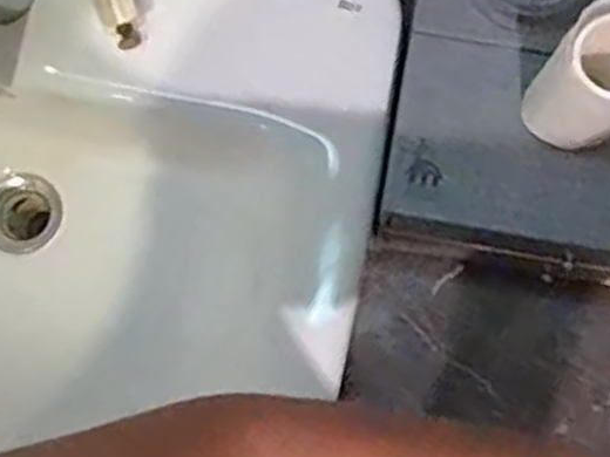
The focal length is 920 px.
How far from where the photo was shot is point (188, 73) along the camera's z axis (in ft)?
2.06

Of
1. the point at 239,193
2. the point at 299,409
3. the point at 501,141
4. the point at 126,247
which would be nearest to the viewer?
the point at 299,409

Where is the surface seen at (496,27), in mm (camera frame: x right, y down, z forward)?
(122, -127, 577)

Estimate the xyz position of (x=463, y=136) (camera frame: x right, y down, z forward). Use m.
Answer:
(0.100, -0.058, 0.576)

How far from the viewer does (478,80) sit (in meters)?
0.58

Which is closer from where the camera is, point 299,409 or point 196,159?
point 299,409

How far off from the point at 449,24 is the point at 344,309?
19.4 cm

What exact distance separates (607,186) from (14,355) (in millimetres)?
470

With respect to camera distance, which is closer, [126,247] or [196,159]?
[196,159]

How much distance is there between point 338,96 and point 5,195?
282 mm

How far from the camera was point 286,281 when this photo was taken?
24.72 inches

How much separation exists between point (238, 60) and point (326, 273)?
156mm

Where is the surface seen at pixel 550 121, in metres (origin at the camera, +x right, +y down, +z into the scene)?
(0.142, -0.062, 0.526)

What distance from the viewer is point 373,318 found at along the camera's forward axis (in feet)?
2.26

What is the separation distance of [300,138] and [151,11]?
13.5cm

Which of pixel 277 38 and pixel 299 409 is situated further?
pixel 277 38

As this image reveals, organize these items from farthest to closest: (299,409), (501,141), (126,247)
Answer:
(126,247), (501,141), (299,409)

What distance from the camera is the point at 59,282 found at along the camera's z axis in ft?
2.44

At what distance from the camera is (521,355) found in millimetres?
680

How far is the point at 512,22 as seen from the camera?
1.888 feet

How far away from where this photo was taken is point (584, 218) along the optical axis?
558 mm

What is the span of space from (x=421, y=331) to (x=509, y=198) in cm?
16.2

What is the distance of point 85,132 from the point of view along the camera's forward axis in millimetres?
751
